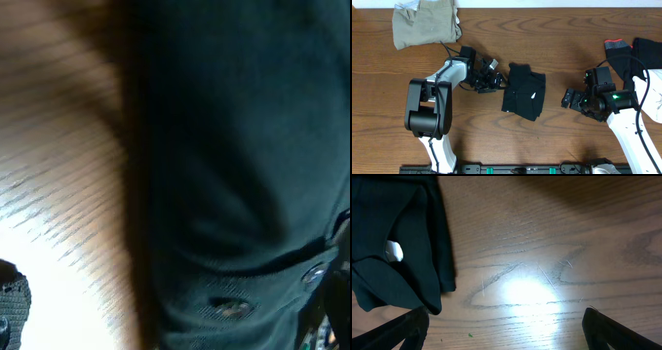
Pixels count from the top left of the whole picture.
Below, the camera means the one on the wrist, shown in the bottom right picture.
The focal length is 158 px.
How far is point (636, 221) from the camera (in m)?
0.170
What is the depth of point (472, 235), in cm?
21.5
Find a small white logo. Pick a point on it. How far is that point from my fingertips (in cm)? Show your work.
Where the fingertips would meet: at (505, 319), depth ≈ 9.5 cm
Small white logo: at (394, 251), depth ≈ 19.8 cm
Forward = object depth - fingertip depth = 19.8 - 9.5 = 10.3 cm
Right of the fingertips ≈ -14.1 cm
Down from the fingertips ≈ -4.9 cm
Total distance = sqrt(forward^2 + right^2 + down^2) = sqrt(10.3^2 + (-14.1)^2 + (-4.9)^2) = 18.1 cm
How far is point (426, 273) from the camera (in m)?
0.215
